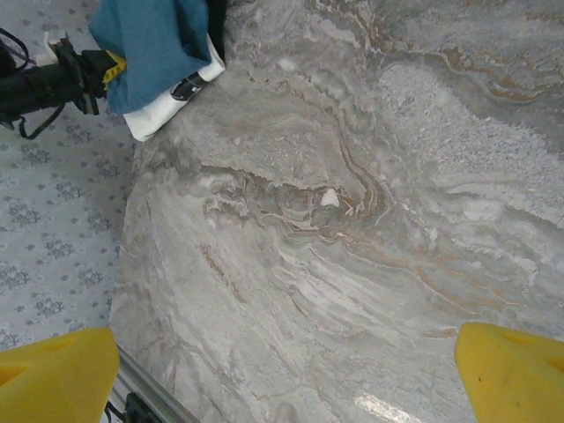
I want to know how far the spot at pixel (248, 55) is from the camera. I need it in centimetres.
Approximately 46.0 cm

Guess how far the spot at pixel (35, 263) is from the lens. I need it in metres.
Approximately 0.649 m

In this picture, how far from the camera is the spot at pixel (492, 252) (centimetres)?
Approximately 22.7 cm

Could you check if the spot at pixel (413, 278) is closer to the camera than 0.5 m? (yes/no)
Yes

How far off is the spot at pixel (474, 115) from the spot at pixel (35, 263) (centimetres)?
Approximately 75.0 cm

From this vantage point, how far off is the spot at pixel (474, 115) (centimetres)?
Approximately 24.6 cm

